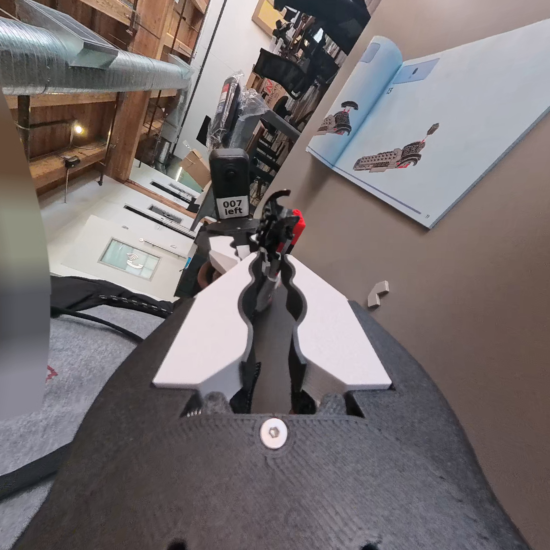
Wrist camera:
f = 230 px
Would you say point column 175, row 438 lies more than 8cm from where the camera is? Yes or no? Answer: No
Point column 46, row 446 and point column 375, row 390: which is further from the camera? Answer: point column 46, row 446
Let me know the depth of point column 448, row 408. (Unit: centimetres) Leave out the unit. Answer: 6.0
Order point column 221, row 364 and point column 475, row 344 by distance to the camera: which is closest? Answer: point column 221, row 364
